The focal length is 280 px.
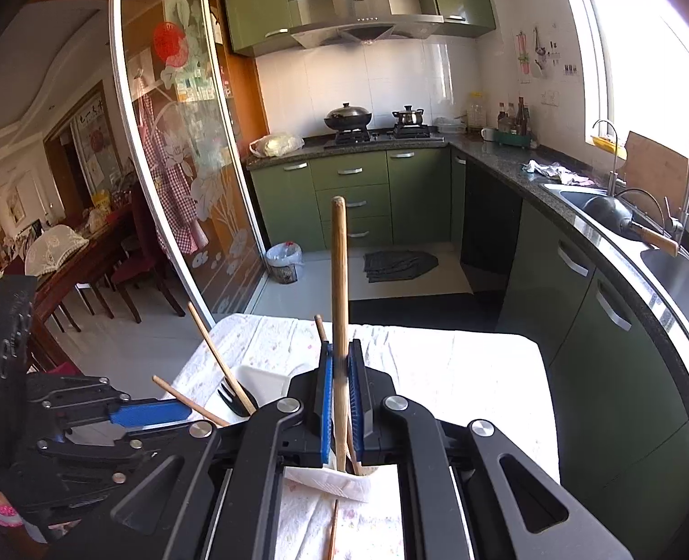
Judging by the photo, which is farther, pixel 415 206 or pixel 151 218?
pixel 415 206

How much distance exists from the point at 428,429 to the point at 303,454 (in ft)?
0.113

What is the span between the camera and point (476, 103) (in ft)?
5.321

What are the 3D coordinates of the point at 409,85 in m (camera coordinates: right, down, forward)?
(0.496, -1.449, 1.682)

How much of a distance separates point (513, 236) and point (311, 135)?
1705 millimetres

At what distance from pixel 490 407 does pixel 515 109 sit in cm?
174.4

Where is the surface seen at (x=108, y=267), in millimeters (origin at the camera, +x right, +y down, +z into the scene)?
(-2010, -112, 1752)

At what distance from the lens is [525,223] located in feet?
2.474

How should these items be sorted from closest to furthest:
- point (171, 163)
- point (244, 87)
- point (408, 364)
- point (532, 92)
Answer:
point (408, 364), point (171, 163), point (532, 92), point (244, 87)

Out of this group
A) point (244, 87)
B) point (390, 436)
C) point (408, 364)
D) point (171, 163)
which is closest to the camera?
point (390, 436)

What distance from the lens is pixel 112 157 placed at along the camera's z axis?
2048 millimetres

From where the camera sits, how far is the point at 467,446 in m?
0.063

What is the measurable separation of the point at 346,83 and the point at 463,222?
133.1 cm

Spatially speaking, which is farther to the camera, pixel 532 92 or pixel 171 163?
pixel 532 92

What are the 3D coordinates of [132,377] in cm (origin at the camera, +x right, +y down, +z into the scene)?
(-130.6, 59.8, 128.0)

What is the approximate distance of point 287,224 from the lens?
6.091ft

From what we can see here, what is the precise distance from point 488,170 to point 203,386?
1.157m

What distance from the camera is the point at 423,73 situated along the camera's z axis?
5.283 feet

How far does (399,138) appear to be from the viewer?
5.115ft

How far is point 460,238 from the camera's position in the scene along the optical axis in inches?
62.50

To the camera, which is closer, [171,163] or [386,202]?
[171,163]

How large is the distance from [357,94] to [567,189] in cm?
166.0

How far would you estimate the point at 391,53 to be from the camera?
5.043 feet
